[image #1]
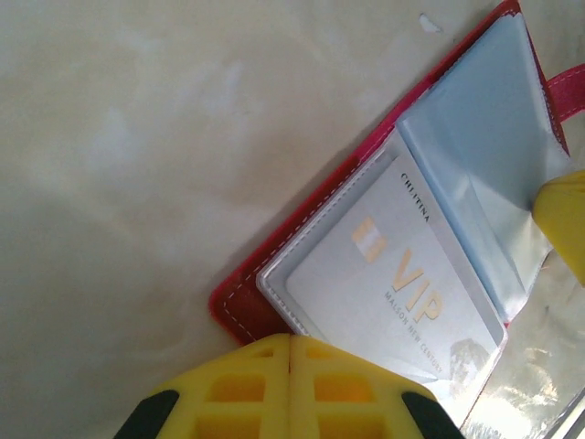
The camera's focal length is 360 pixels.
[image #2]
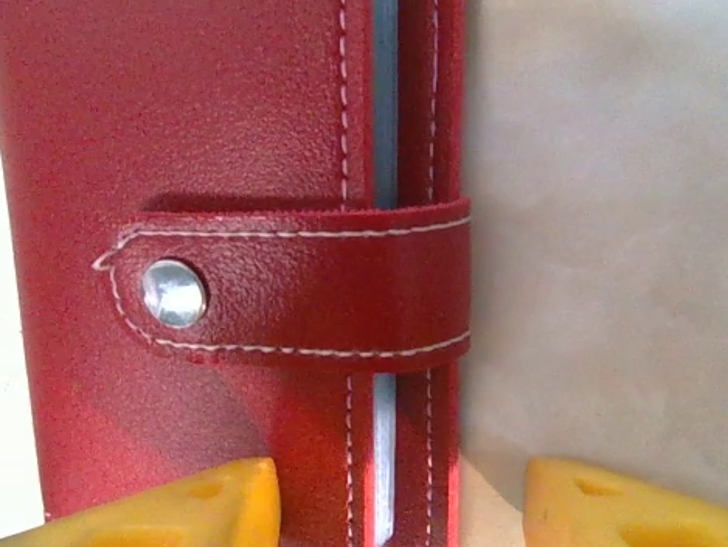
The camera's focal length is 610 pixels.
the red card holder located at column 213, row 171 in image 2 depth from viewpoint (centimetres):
8.1
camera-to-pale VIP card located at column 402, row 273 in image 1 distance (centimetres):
10.6
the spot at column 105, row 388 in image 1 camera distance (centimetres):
7.6
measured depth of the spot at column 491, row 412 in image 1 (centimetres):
14.9
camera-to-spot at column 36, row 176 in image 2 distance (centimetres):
9.5
